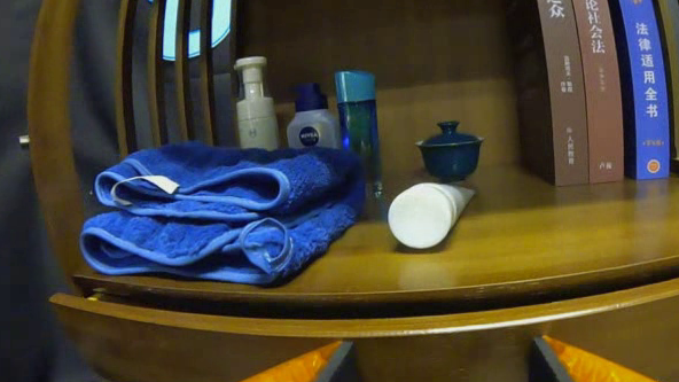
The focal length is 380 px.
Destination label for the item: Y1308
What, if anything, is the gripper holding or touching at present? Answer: The gripper does not appear to be holding or touching anything.
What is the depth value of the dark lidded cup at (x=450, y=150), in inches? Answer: 14.2
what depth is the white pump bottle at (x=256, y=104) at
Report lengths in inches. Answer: 15.5
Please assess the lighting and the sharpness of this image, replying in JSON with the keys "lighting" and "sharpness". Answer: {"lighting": "dim and uneven, with darker areas at the left", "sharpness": "somewhat soft"}
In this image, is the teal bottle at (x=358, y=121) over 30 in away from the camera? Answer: No.
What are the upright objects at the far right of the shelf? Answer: Thick books
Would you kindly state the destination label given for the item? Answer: The destination label given for the item is Y1308.
